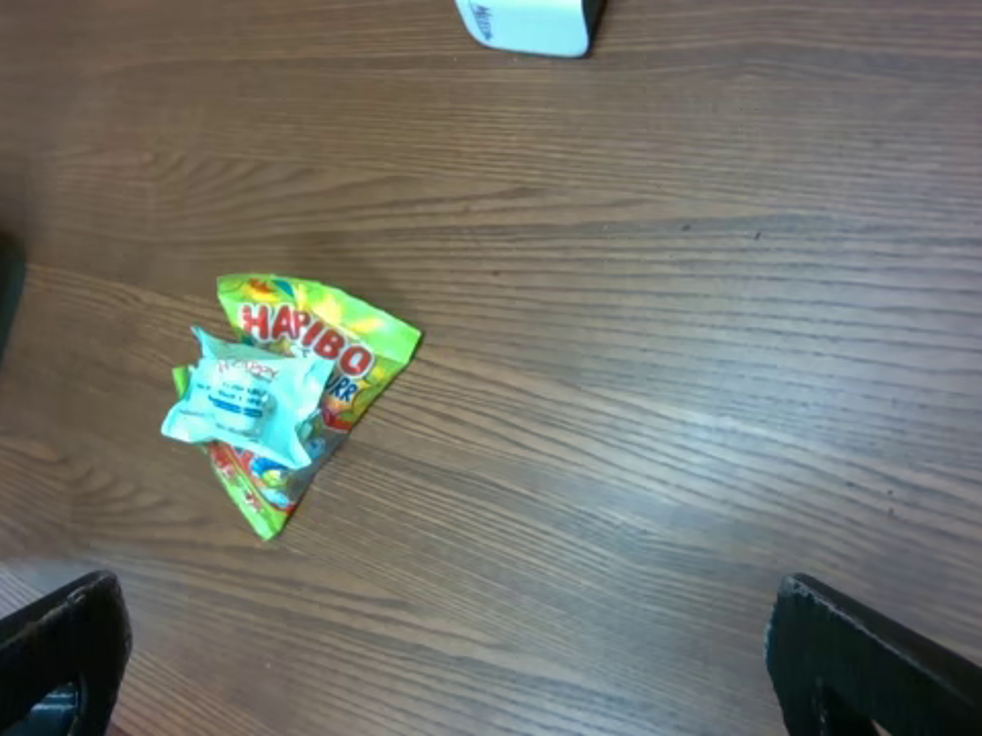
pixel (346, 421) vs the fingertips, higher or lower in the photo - higher
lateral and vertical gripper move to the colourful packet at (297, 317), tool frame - 101 millimetres left, 86 millimetres down
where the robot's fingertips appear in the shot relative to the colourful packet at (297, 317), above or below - below
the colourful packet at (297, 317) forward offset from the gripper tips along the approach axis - 348 millimetres
